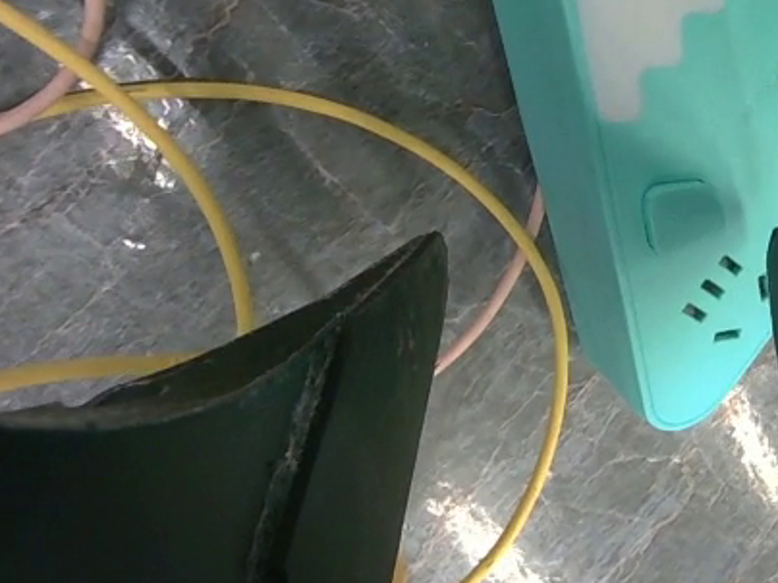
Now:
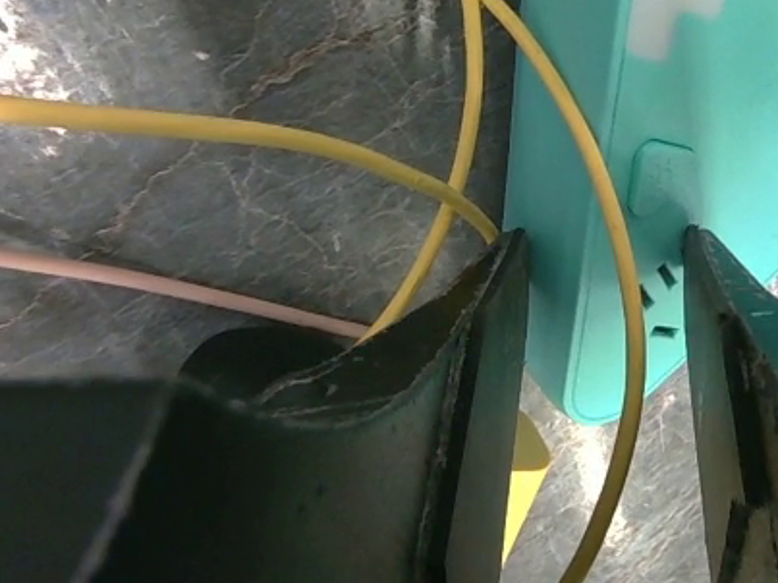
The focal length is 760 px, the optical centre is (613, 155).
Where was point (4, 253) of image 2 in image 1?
out of view
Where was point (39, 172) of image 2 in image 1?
out of view
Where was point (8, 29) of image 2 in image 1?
out of view
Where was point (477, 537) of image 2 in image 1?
on the gripper
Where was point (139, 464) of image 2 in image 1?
on the gripper
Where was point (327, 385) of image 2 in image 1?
on the gripper
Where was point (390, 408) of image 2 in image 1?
on the gripper
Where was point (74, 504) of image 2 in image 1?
on the gripper
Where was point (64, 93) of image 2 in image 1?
out of view
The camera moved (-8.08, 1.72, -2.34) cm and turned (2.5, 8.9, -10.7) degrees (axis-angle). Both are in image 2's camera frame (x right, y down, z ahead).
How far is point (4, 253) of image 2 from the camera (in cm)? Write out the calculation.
Same point in image 1: out of view, so can't triangulate
Depth by eye ≈ 12.7 cm
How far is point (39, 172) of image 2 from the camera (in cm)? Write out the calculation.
Same point in image 1: out of view, so can't triangulate
Depth by eye ≈ 12.6 cm
